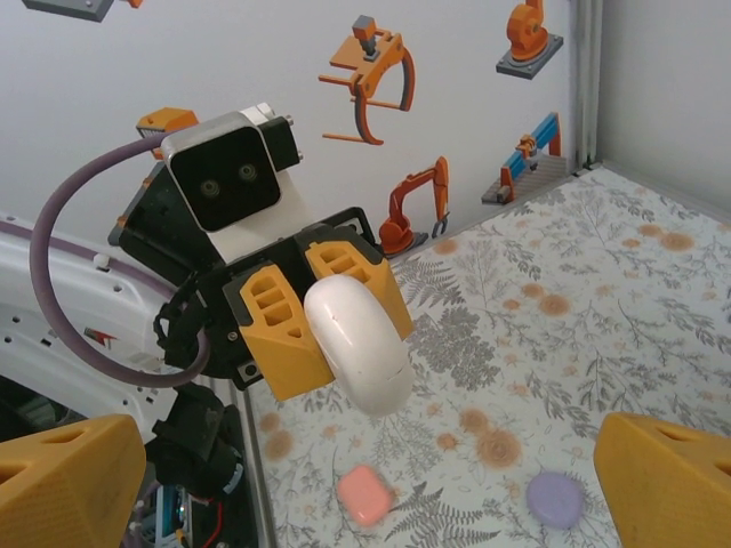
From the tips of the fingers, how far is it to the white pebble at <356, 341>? 4.2 cm.
